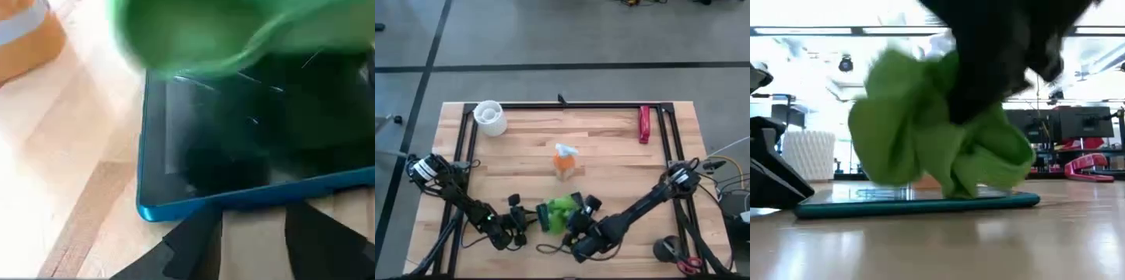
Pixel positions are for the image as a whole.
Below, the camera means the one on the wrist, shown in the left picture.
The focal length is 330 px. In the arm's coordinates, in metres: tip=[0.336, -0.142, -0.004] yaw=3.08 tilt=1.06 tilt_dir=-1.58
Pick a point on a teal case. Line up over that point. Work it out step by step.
Teal case: at (302, 121)
Spot straight below the gripper: (255, 224)
Offset right in the image ≈ 0.021 m
Offset up in the image ≈ 0.036 m
Image right, in the arm's axes = (cos(yaw), sin(yaw)) = (cos(3.08), sin(3.08)) = (-0.998, 0.062)
Image up, in the arm's axes = (-sin(yaw), cos(yaw)) = (-0.062, -0.998)
Move = offset right × image right + offset up × image up = 0.021 × (-0.998, 0.062) + 0.036 × (-0.062, -0.998) = (-0.023, -0.035) m
New position = tip + move = (0.336, -0.142) + (-0.023, -0.035) = (0.313, -0.177) m
Distance to move = √((-0.023)² + (-0.035)²) = 0.042 m
Already lined up (within 0.02 m)? 0.042 ≥ 0.02, so no
